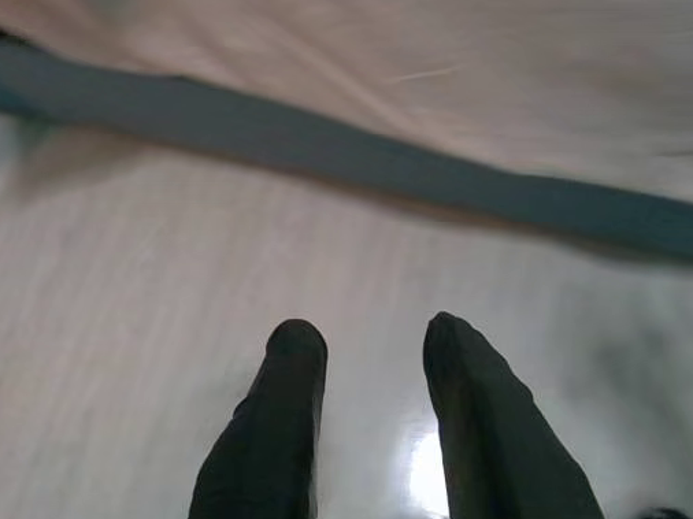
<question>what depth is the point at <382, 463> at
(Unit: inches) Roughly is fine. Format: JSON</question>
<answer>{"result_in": 25}</answer>
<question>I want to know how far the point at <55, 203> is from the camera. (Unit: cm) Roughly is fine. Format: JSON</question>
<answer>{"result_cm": 80}</answer>
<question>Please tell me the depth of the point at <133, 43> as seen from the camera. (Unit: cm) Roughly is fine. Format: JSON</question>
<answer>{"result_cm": 53}</answer>
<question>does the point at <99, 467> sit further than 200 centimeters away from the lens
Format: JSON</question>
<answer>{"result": false}</answer>
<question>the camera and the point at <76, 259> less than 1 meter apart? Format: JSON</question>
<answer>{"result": true}</answer>
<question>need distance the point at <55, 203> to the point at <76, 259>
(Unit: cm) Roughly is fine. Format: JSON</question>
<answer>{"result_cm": 11}</answer>
